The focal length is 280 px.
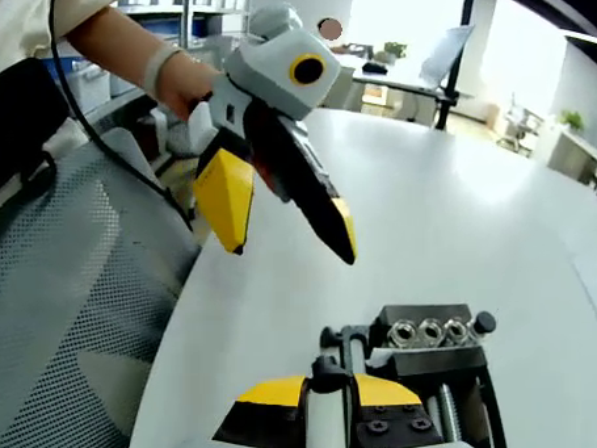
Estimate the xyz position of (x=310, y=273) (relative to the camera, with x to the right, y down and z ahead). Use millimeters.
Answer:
(12, 50, 278)

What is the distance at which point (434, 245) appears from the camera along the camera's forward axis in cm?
32.0

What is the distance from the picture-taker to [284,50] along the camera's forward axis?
0.167 meters

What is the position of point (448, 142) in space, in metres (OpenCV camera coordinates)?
(0.382, -0.219, 0.627)

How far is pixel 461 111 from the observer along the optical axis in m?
3.723

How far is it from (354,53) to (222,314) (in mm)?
3624

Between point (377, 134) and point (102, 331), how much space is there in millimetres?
617

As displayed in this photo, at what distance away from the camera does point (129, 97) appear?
1.190m

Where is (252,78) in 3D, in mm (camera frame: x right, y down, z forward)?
(-34, -103, 175)

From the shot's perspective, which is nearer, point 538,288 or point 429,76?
point 538,288

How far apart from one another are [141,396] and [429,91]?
906mm

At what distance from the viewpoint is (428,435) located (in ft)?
0.178

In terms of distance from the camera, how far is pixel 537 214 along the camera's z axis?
0.407 m

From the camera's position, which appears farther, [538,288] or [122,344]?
[538,288]

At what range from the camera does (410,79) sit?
0.784 m

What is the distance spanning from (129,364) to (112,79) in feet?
5.006

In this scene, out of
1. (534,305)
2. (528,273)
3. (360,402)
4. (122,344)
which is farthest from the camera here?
(528,273)

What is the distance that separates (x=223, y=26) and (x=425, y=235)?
3.517 meters

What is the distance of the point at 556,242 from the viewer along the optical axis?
34.4cm

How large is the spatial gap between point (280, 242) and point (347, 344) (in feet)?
0.459

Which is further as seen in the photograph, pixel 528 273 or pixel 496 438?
pixel 528 273

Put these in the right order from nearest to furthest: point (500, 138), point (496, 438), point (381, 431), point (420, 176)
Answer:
point (381, 431) < point (496, 438) < point (420, 176) < point (500, 138)

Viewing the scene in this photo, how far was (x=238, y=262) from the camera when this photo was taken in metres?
0.286
